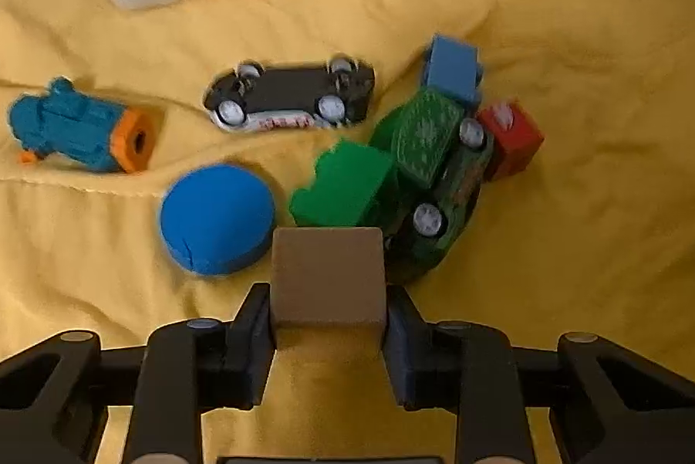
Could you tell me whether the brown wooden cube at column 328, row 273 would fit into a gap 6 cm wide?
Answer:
Yes.
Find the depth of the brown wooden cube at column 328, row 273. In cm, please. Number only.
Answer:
13.3
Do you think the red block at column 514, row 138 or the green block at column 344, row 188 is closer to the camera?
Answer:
green block
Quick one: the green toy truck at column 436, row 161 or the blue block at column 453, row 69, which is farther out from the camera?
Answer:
blue block
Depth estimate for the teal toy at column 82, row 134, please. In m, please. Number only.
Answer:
0.198
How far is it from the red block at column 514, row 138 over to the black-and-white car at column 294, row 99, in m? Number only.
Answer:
0.082
